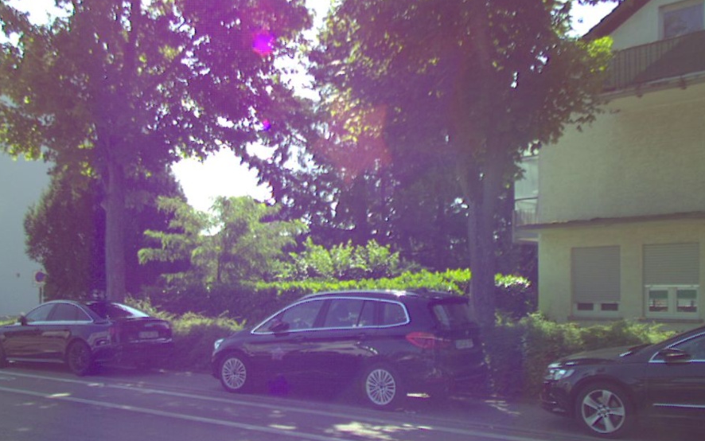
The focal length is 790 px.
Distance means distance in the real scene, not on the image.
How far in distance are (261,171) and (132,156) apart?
17856 mm

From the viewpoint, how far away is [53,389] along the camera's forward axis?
12.7m

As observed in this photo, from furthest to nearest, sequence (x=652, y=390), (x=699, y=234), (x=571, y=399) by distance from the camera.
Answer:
(x=699, y=234), (x=571, y=399), (x=652, y=390)

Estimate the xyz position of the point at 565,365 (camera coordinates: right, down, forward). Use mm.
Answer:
(2539, 1719, 9840)

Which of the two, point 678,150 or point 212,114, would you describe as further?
point 212,114

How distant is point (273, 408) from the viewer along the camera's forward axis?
10910mm

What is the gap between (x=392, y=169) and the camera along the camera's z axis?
116 ft

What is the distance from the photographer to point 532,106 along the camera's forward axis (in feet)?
41.6

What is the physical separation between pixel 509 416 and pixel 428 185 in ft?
81.6

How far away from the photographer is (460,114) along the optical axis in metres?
13.3

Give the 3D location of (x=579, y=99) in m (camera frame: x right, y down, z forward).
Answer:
(3.26, -1.70, 12.12)

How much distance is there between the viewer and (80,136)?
20396 mm

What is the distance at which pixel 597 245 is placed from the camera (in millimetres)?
20346

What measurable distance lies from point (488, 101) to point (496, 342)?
3.68 m

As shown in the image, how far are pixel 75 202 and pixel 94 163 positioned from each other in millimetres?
6277

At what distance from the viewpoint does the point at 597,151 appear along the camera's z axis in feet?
67.3

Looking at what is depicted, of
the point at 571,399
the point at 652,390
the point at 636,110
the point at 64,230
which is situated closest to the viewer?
the point at 652,390

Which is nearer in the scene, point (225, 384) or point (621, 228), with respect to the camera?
point (225, 384)

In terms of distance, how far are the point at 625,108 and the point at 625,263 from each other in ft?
11.7

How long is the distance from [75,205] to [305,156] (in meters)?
14.8

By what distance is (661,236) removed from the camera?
63.3 feet

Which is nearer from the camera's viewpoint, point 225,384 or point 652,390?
point 652,390

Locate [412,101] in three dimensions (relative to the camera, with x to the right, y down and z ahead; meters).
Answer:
(0.92, -1.81, 12.86)
